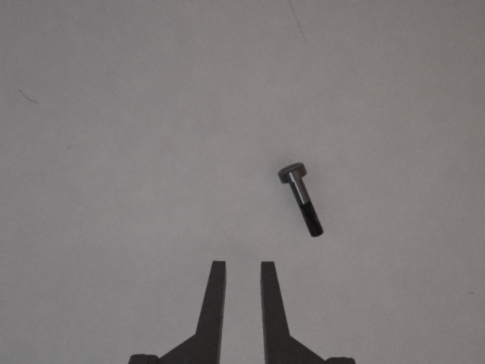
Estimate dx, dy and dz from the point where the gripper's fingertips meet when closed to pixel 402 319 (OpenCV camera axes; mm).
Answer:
(77, 29, 21)

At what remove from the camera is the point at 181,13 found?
112 mm

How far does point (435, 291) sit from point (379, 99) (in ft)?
0.306

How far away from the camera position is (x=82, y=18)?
11.3 cm

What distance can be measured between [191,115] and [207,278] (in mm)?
76

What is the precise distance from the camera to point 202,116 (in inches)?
4.73

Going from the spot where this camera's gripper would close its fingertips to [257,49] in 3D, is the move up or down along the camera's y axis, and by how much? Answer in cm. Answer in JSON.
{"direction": "up", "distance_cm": 9.0}

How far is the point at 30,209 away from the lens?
132mm

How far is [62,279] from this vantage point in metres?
0.139

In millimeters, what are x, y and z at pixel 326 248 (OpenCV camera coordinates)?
(38, 31, 132)

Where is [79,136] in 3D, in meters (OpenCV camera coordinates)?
(-0.070, -0.019, 0.124)

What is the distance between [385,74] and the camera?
0.115 metres

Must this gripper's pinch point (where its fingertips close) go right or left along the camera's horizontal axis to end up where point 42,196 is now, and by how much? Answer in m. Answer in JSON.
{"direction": "left", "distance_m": 0.091}

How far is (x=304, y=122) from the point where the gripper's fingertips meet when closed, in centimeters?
6.7

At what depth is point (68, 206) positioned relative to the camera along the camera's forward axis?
0.429 feet

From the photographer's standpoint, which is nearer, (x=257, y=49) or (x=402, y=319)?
(x=257, y=49)

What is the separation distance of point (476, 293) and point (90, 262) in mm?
182

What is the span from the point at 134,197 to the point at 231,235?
0.047 m

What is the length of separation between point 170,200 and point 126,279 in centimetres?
4.6

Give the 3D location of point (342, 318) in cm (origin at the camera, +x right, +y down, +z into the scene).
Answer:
(4.8, 6.6, 14.0)

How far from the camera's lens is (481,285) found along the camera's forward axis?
0.439ft

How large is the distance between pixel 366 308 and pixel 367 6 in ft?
0.430

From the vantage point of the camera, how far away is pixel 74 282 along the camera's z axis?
0.139 metres

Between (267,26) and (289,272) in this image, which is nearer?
(267,26)

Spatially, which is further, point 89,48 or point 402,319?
point 402,319
